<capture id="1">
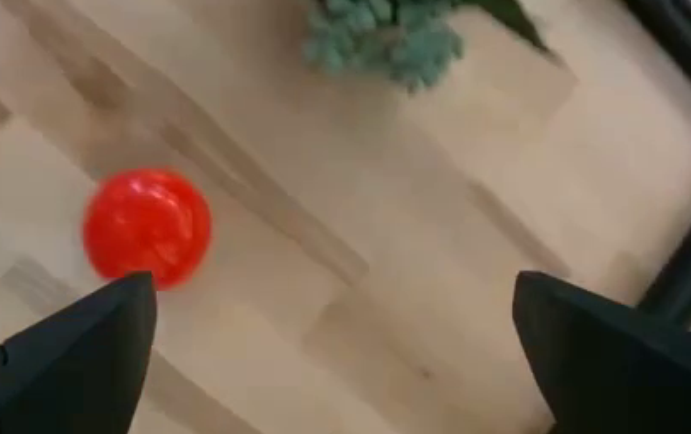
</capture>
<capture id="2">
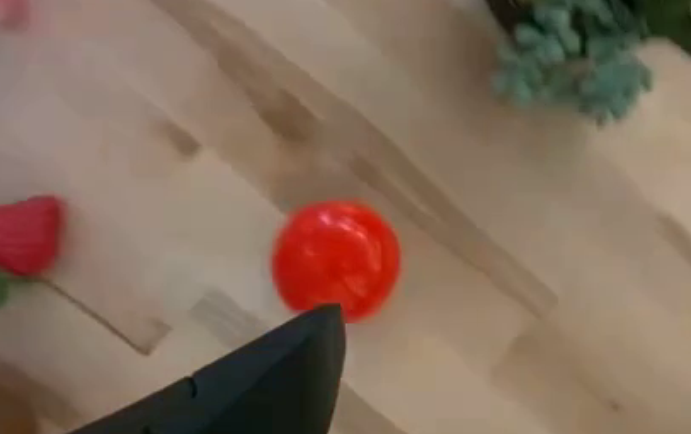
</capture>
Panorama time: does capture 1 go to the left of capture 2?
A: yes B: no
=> B: no
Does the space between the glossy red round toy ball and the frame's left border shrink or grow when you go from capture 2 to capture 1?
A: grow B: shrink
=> B: shrink
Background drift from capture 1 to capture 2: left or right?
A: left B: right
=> B: right
